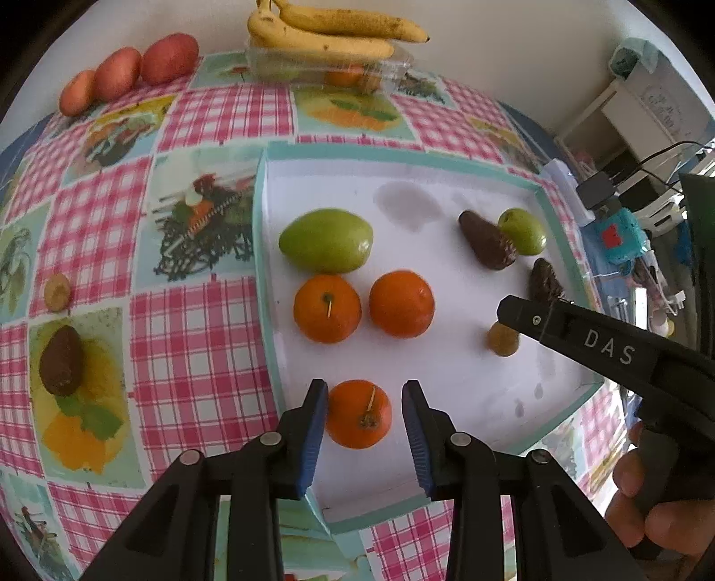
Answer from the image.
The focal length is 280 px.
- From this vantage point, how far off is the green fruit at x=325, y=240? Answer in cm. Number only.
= 14.0
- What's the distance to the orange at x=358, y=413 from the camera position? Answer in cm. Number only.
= 11.7
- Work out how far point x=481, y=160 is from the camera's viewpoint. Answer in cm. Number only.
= 25.4
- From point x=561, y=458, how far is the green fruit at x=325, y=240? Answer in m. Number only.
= 0.286
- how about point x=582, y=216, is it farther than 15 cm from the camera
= yes
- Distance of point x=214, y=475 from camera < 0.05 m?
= no
